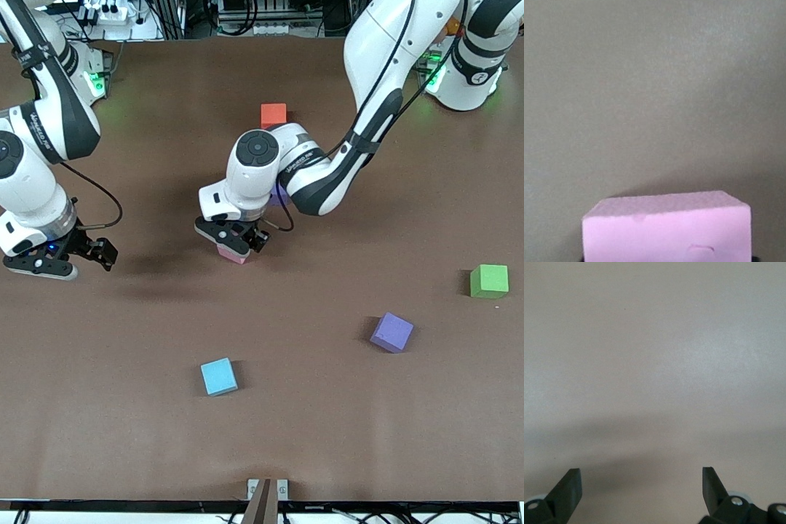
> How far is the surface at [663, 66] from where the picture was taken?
19.2 centimeters
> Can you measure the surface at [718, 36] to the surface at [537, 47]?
9.1 centimeters
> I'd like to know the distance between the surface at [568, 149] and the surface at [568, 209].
3.0 centimeters
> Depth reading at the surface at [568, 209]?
18.7 centimeters
